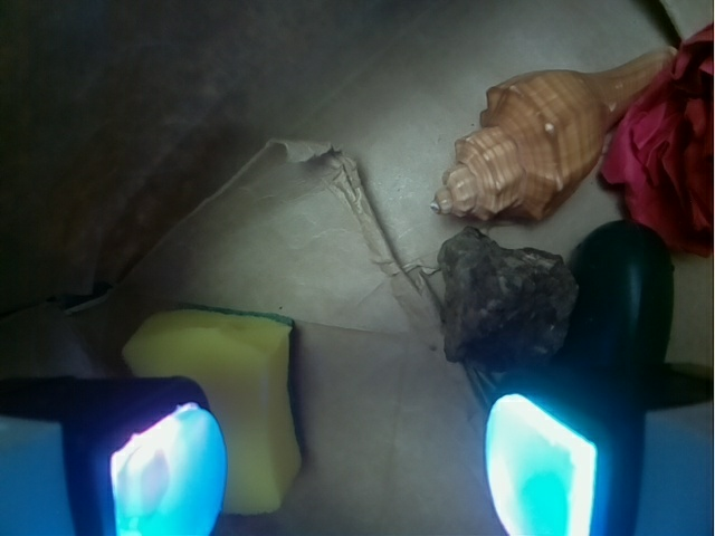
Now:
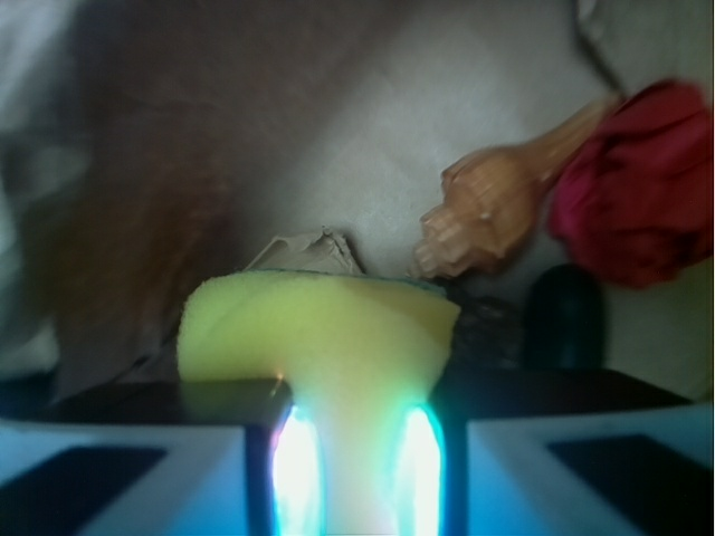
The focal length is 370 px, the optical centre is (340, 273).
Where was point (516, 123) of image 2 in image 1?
[572, 55]
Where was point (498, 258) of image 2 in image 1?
[557, 190]
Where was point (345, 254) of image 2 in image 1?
[354, 182]
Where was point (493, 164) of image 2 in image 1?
[556, 75]
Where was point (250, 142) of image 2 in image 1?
[253, 35]
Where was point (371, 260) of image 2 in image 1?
[382, 202]
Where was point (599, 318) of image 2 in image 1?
[665, 286]
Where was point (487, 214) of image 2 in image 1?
[552, 127]
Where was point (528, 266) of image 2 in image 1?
[574, 225]
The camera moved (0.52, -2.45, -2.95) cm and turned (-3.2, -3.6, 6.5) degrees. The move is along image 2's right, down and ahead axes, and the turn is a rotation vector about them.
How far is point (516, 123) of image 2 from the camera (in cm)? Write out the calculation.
Same point in image 1: (572, 55)
Lens distortion: too large to triangulate
Depth ≈ 12.1 cm
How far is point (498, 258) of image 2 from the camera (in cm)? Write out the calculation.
Same point in image 1: (557, 190)
Lens distortion: small
Corrected for the turn = (557, 190) rotated by (3.2, 3.6, -6.5) degrees = (581, 137)
Shift in y = 137 - 258 = -121 px
Pixels from centre = 137 - 273 = -136 px
Depth = (focal length * move down - pixels from centre * move ahead) / shift = (370 * (-2.45) - (-136) * (-2.95)) / (-121) = (-906.5 - 401.2) / (-121) = -1307.7 / (-121) = 10.8 cm
